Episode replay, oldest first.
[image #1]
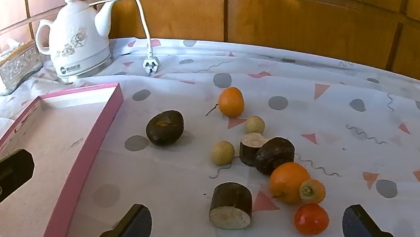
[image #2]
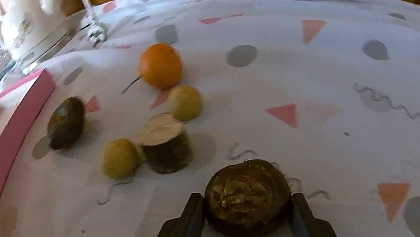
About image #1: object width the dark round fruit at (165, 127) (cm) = 4.7
